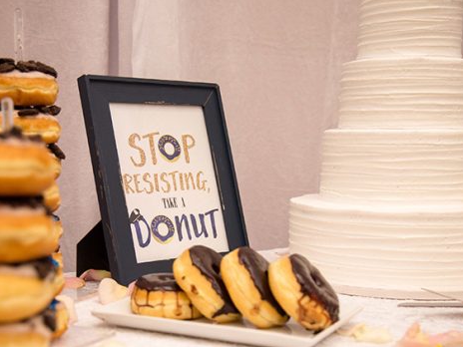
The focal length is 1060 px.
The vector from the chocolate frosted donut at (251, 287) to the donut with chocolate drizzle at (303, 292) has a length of 5cm.
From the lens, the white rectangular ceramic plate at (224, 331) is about 96cm away.
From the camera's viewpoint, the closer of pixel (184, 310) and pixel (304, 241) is pixel (184, 310).
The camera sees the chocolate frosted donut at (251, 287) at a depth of 98cm.
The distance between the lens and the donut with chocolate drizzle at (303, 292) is 96cm.
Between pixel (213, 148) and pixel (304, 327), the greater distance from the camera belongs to pixel (213, 148).
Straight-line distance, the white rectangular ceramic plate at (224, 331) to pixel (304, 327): 8cm.
